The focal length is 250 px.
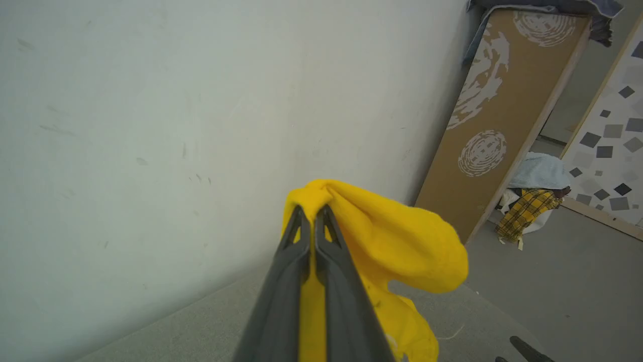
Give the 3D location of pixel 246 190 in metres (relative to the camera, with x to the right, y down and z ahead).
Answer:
(-0.155, 0.033, 0.532)

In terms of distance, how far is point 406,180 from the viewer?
3.380ft

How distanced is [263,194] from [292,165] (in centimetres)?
9.3

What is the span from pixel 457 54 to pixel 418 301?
2.617ft

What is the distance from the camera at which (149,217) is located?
1.396 ft

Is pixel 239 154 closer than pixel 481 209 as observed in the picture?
Yes

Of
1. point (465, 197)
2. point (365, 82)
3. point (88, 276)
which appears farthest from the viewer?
point (465, 197)

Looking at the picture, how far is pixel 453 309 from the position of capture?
508mm

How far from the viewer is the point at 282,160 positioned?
0.556 meters

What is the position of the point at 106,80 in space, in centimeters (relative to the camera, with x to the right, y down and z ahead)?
(-27.4, -12.3, 31.2)

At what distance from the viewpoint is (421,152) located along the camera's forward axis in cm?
100.4

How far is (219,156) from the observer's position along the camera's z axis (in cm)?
45.8

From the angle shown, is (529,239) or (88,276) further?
(529,239)

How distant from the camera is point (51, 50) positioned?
0.877 feet

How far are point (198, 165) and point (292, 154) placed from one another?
0.201m

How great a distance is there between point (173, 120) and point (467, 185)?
973 millimetres

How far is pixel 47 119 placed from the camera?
0.953 feet

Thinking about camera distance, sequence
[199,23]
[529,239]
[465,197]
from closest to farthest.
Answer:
1. [199,23]
2. [465,197]
3. [529,239]

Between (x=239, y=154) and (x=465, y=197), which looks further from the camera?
(x=465, y=197)

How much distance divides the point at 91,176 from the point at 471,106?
103.5 cm

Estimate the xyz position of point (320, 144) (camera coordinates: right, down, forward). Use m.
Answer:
(0.002, -0.075, 0.612)

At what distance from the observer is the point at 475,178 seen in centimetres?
91.5

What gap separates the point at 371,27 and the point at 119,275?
71.0 centimetres
